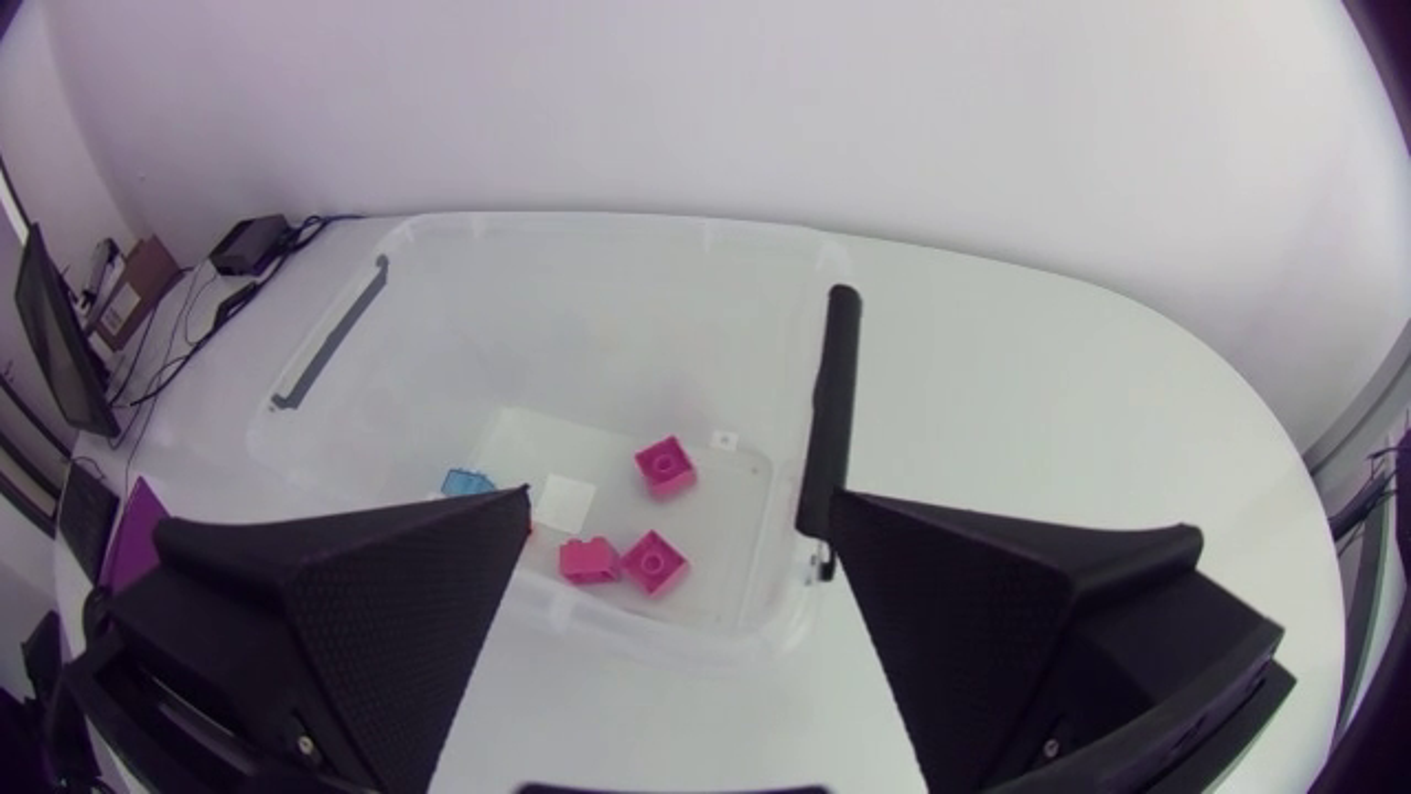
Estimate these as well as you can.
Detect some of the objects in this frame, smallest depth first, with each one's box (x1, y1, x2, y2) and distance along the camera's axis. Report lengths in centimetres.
- pink toy block: [560, 536, 622, 584]; 28.2 cm
- pink toy block: [622, 532, 688, 598]; 29.1 cm
- clear plastic storage box: [249, 214, 849, 666]; 32.7 cm
- pink toy block: [635, 434, 697, 498]; 33.7 cm

